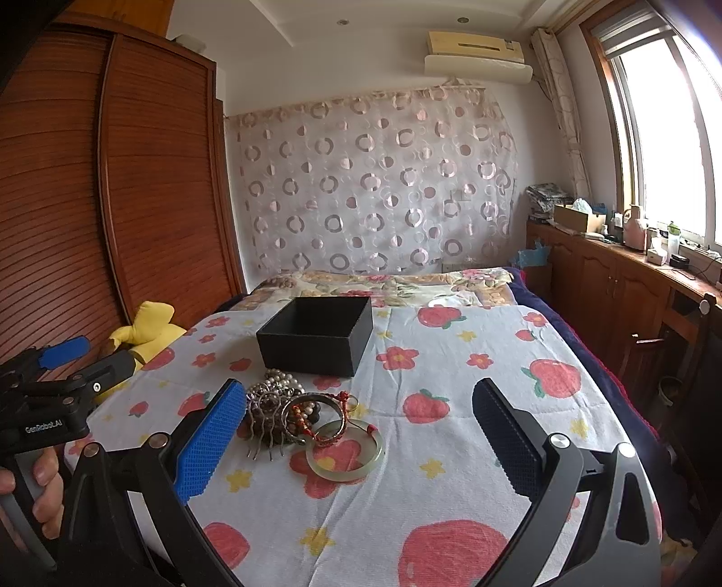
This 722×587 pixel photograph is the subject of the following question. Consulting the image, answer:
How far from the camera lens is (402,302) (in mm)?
1211

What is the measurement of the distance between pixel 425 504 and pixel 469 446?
0.071 m

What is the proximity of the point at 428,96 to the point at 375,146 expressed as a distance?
2.023ft

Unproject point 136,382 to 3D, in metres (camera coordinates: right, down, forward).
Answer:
(-0.370, 0.128, 0.336)

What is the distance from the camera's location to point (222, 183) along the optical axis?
1.278 m

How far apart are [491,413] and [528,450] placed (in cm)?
2.6

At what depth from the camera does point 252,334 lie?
468mm

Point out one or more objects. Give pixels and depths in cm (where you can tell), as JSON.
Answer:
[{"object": "wooden counter", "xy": [632, 270]}, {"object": "pale jade bangle", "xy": [344, 451]}, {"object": "open black box", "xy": [315, 337]}, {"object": "yellow plush toy", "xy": [144, 329], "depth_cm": 62.0}, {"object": "strawberry-print cloth", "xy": [432, 451], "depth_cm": 21.8}, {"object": "red-corded bangle", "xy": [325, 417]}]

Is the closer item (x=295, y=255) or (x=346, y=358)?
(x=346, y=358)

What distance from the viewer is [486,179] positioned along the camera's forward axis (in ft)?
6.083

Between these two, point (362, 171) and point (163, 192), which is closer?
point (163, 192)

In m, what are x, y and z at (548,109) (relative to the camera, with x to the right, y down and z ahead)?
(1.602, -1.658, 1.508)

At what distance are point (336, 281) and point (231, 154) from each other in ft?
5.386

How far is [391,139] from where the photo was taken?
6.105 ft

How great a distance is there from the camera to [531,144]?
1.681 metres

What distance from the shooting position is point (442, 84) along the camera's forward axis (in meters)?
1.621

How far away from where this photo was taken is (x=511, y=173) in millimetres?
1800

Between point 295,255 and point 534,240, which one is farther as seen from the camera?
point 295,255
